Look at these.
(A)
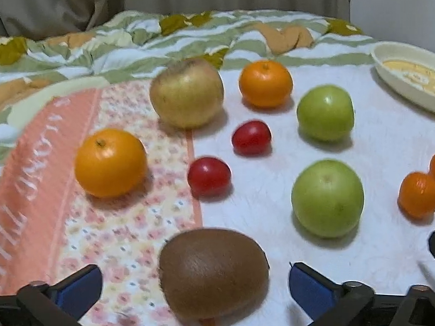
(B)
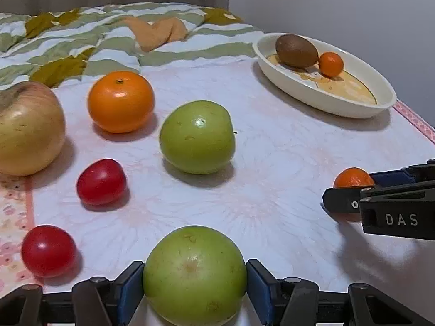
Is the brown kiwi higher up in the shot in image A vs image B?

no

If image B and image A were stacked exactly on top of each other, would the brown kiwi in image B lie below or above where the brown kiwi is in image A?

above

